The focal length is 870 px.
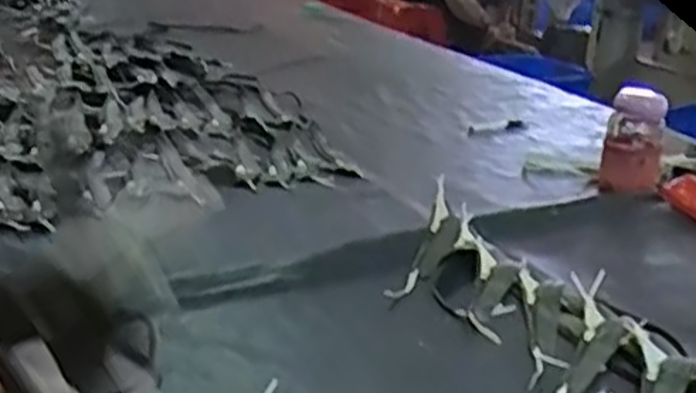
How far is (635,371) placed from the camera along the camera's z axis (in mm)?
712

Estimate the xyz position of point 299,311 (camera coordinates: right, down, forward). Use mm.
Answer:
(-44, 104, 792)

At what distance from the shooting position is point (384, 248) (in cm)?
89.7

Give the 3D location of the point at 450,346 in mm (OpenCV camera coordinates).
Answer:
(88, 130, 757)

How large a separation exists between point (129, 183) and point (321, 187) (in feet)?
0.791

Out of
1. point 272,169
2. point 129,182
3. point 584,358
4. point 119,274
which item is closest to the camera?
point 119,274

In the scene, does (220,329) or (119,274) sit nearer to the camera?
(119,274)

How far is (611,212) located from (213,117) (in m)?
0.617

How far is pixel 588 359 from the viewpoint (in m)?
0.732

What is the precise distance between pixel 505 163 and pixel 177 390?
0.735 meters

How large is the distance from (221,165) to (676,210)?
580 mm

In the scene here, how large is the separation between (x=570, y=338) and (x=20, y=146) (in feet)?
2.547

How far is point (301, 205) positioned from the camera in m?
1.071

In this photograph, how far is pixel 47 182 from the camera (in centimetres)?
109.0

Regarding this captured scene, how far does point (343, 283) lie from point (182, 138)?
496 millimetres

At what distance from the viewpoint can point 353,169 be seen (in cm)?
115.7

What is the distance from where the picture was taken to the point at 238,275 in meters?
0.815

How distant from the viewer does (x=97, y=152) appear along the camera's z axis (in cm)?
116.3

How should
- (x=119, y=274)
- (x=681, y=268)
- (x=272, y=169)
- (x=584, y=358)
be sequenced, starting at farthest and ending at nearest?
(x=272, y=169)
(x=681, y=268)
(x=584, y=358)
(x=119, y=274)

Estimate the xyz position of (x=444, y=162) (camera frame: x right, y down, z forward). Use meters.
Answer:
(0.138, -0.049, 1.254)

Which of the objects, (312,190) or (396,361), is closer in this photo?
(396,361)

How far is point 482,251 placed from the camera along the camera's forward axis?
892mm
